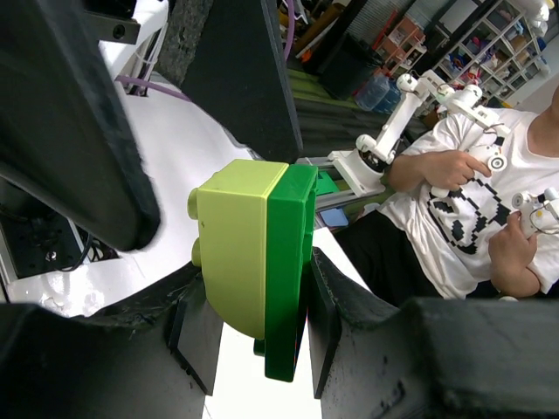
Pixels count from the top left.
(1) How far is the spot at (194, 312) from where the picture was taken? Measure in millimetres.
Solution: 92
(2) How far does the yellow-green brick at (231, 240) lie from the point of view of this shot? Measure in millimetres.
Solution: 94
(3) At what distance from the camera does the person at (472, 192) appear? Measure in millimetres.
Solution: 1015
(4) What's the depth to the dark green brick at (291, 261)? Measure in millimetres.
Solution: 95
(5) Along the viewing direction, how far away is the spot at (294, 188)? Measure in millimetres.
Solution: 95
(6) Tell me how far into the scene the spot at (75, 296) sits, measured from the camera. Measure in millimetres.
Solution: 405
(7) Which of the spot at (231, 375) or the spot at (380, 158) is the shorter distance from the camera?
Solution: spot at (231, 375)
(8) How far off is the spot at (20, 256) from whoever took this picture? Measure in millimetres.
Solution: 395
